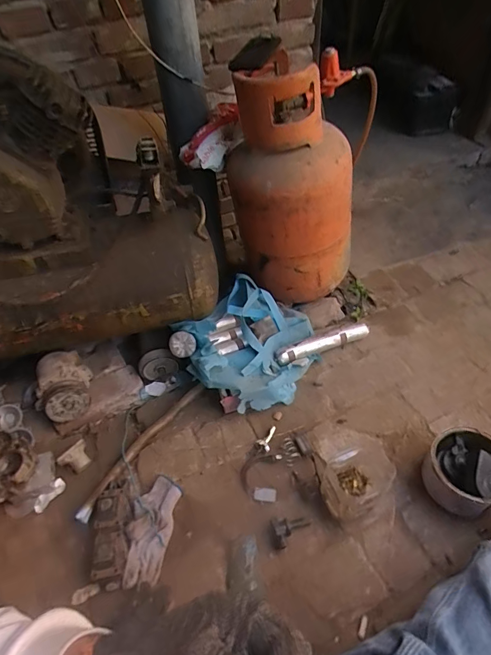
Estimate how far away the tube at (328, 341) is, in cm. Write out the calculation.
Edge pixels: (276, 359), (369, 327)
Real size ≈ 27.0 cm
Size in the image = √((369 - 276)² + (359 - 327)²) = 98 px
Focal length ≈ 390 px
Distance = focal length · real size / size in the image = 390 · 27.0 / 98 = 107.4 cm
